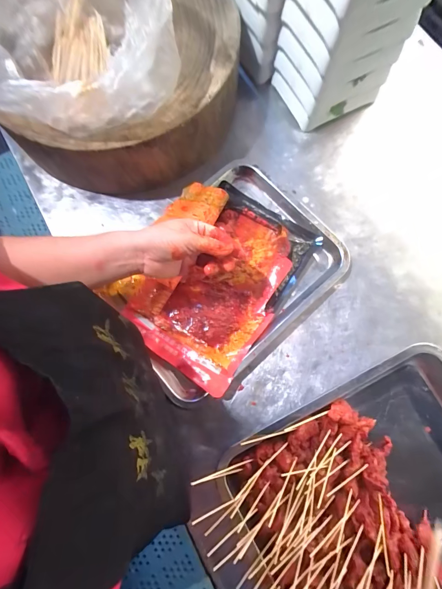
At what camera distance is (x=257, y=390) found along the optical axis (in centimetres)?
44.0

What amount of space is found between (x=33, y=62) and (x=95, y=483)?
502 mm

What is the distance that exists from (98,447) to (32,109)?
0.410 m

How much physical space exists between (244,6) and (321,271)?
16.96 inches

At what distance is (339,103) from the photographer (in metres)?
0.496

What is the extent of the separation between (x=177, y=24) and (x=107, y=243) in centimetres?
38.2

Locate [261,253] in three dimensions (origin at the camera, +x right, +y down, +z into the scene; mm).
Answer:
(65, -67, 484)

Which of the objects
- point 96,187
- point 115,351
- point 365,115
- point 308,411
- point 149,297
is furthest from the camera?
point 365,115

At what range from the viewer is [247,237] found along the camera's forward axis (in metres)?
0.491

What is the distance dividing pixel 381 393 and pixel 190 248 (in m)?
0.339

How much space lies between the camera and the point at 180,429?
42.0cm

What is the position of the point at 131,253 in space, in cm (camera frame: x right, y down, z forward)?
(-10.4, -4.7, 34.3)

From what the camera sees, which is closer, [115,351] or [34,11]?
[115,351]

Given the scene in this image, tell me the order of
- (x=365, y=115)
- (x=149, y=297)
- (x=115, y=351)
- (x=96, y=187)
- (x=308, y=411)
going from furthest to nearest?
(x=365, y=115) > (x=96, y=187) > (x=149, y=297) > (x=308, y=411) > (x=115, y=351)

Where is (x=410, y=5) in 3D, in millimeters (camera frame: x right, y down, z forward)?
(244, -372, 384)

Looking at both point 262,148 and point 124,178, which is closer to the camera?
point 124,178

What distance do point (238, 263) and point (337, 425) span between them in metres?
0.270

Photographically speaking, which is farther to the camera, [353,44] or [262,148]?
[262,148]

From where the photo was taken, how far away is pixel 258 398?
17.24 inches

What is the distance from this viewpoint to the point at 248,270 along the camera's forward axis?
478 millimetres

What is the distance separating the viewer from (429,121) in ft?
2.086

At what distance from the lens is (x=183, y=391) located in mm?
425

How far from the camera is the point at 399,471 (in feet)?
1.356
